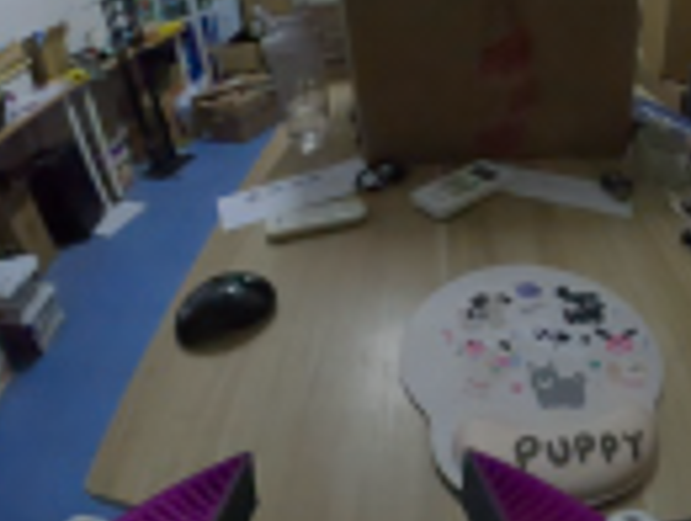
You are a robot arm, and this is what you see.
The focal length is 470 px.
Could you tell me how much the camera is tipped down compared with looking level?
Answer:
37°.
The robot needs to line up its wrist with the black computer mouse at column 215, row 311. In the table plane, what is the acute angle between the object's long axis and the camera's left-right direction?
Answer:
25°.
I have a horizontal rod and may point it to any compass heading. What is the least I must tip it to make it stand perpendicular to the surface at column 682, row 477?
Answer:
90°.
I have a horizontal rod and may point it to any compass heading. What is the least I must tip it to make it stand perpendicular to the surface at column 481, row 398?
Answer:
88°.
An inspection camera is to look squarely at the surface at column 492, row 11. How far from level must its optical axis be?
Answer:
1°.
